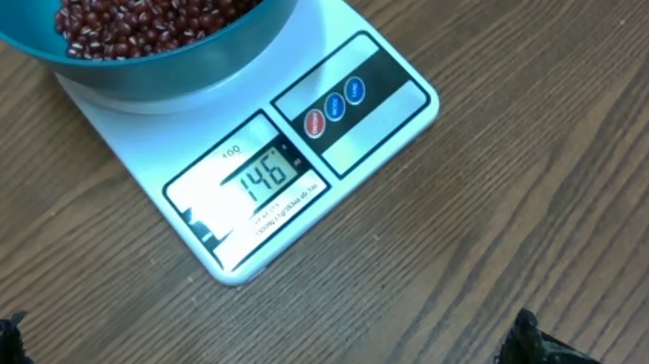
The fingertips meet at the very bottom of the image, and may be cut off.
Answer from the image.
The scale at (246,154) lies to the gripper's left.
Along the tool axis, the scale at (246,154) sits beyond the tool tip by 16.5 centimeters.
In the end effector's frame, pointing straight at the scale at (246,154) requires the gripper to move down.
